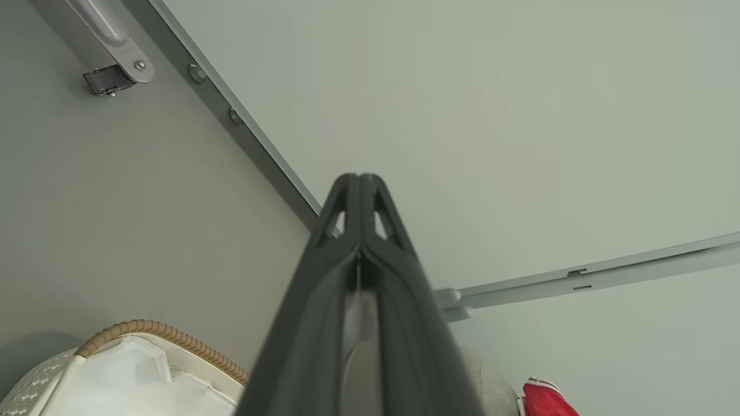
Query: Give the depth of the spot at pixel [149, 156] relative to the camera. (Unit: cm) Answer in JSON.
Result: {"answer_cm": 58.3}
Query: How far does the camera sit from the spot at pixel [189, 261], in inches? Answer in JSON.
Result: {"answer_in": 23.9}
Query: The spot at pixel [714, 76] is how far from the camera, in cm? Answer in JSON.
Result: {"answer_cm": 54.6}
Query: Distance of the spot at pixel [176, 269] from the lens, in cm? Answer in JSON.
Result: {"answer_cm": 58.4}
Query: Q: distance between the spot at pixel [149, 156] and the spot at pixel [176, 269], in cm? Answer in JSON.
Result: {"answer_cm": 17.1}
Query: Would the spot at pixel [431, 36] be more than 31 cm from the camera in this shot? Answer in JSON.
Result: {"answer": true}
